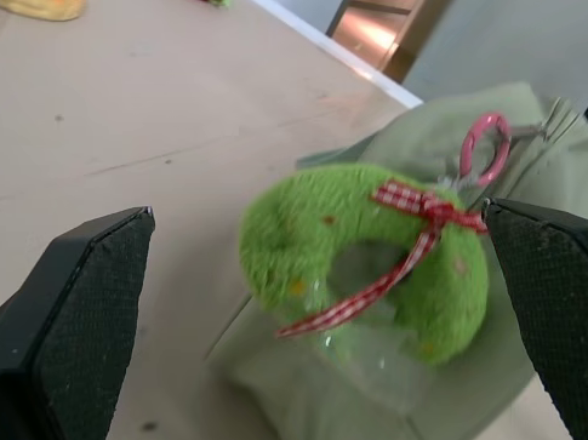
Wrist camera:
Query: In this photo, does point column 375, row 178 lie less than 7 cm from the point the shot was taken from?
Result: No
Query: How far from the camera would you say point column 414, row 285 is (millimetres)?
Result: Estimated at 136 mm.
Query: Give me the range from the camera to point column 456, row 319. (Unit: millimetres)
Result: 129 mm, roughly.
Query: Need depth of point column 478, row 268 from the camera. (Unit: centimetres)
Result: Estimated at 13.0 cm.
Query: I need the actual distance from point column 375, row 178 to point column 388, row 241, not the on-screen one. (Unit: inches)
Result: Looks like 0.7 in.
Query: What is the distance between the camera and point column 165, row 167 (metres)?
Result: Somewhere near 0.323 m.
